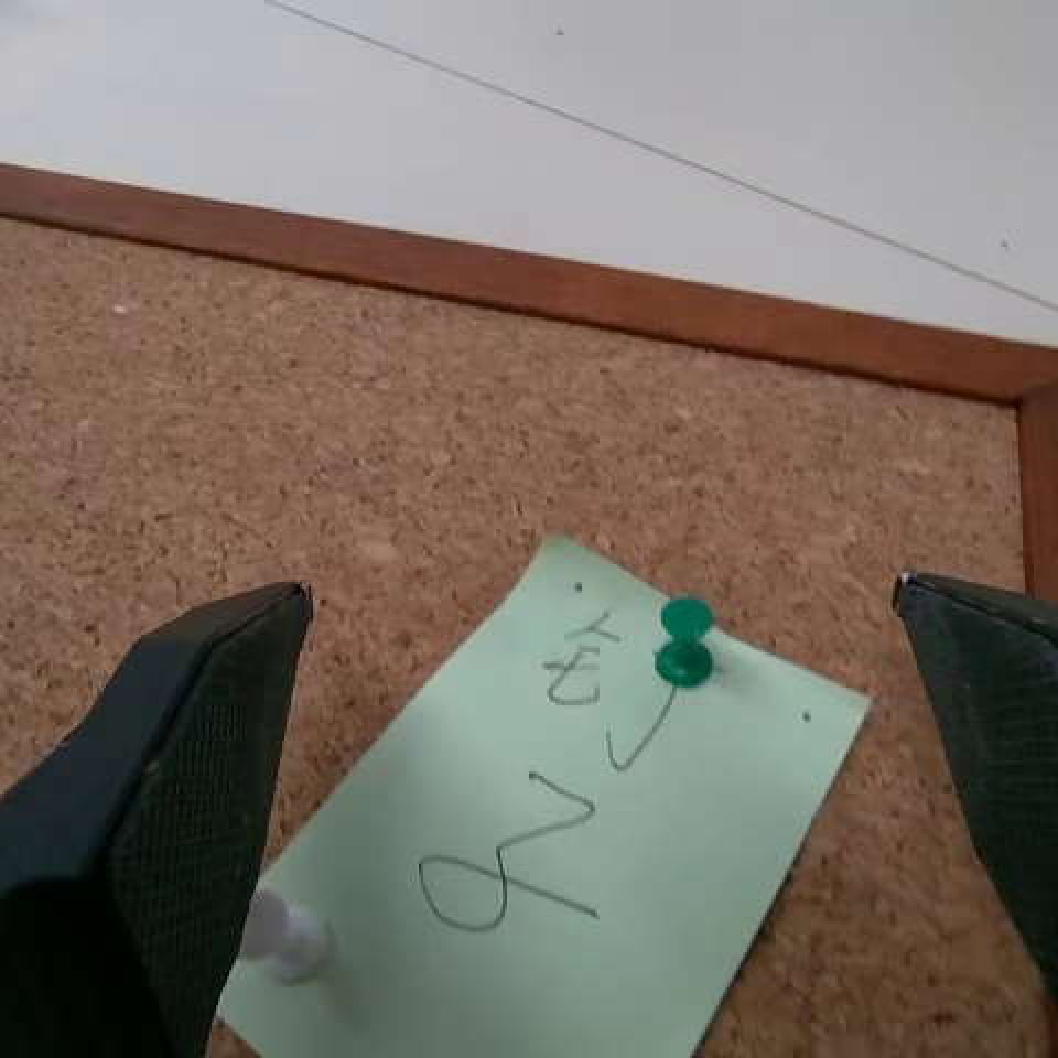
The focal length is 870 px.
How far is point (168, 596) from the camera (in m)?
0.129
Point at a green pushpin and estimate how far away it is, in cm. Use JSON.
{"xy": [684, 644], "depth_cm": 12.0}
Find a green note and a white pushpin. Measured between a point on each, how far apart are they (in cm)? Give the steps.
Green note: pixel (576, 862), depth: about 10.3 cm
White pushpin: pixel (278, 942), depth: about 9.3 cm
Offset in the image plane: about 3.3 cm
Depth offset = 10.3 - 9.3 = 1.0 cm
Total distance = sqrt(offset in the image plane^2 + depth offset^2) = sqrt(3.3^2 + 1.0^2) = 3.4 cm
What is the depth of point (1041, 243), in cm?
21.2
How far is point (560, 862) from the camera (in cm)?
10.3
